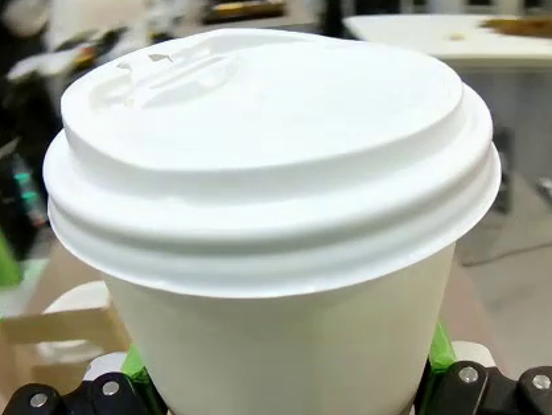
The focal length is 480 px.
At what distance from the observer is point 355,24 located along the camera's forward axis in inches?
69.49

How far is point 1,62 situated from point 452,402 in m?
0.24

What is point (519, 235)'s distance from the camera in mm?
1938

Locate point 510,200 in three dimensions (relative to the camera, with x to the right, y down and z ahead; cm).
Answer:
(114.6, -2.6, 216.1)

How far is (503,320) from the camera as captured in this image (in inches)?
61.49

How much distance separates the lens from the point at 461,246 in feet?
6.35

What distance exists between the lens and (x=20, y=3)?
192 mm

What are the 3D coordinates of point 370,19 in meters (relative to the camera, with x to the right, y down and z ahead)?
(0.388, -0.760, 1.824)

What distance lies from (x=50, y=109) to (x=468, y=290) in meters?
0.51

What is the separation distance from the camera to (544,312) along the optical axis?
1.56 metres

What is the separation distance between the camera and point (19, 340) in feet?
0.94

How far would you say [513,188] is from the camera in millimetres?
2255

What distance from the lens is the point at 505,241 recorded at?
1.92 meters

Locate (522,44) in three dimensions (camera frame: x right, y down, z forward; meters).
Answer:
(0.890, -0.574, 1.500)

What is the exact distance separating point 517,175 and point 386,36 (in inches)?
49.53

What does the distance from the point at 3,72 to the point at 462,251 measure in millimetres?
1945
